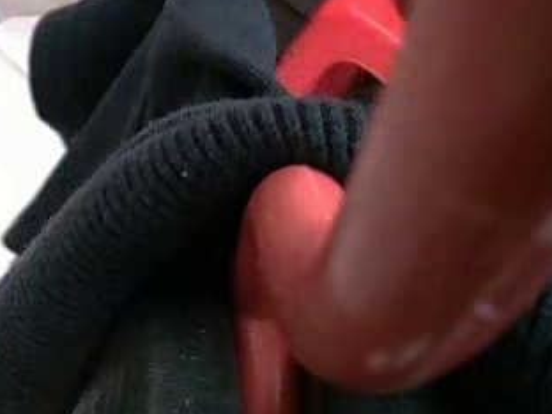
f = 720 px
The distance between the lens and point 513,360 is seven centimetres.
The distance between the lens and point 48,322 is eight centimetres.
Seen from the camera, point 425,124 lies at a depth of six centimetres.
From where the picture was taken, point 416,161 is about seven centimetres away.
